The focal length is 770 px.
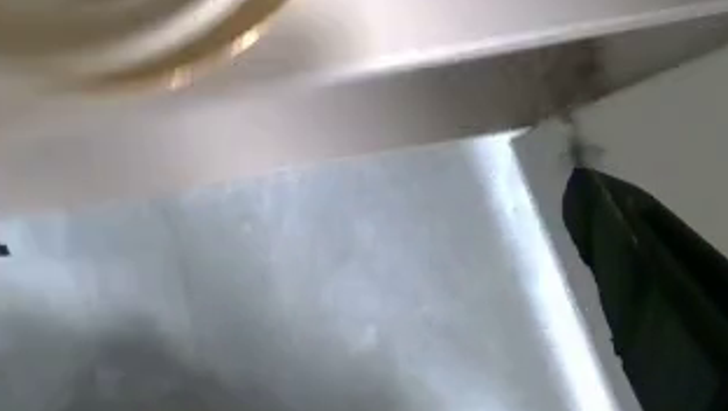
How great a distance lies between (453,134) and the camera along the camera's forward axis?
0.52 metres

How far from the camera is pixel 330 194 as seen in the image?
2.080ft

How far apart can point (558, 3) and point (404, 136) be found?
0.29 metres

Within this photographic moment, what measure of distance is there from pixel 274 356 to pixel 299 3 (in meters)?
0.45

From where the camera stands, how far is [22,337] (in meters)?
0.62

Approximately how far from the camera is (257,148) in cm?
51.6

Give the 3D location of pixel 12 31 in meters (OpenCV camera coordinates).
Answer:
(-0.110, -0.055, 0.225)

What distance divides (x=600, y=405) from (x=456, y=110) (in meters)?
0.29

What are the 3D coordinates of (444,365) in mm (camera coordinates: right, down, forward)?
(62, 130, 642)

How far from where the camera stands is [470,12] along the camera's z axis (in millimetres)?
228

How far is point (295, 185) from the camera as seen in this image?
0.63 meters

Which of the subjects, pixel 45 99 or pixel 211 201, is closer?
pixel 45 99

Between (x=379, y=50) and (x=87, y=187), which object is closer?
(x=379, y=50)

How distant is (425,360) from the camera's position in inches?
25.23

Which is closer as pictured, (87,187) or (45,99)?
(45,99)

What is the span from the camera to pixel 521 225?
0.64m

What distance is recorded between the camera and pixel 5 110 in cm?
22.4

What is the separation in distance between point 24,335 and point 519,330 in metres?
0.41

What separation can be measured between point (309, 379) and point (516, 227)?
0.21 meters

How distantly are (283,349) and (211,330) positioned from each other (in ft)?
0.20

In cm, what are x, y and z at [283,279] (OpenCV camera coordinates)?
(-6.8, 6.1, 63.3)
